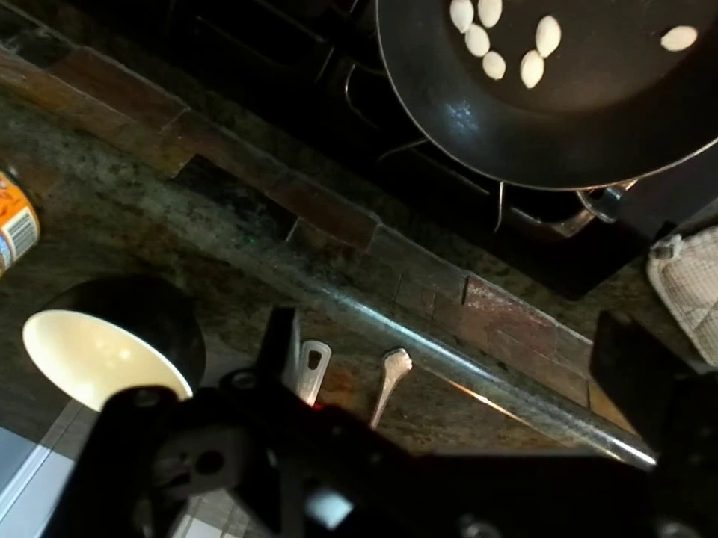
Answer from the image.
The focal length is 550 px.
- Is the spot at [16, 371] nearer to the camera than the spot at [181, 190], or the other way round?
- the spot at [181, 190]
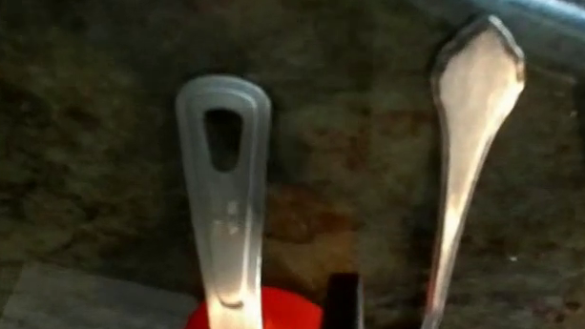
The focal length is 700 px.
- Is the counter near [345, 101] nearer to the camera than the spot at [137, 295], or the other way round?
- the counter near [345, 101]
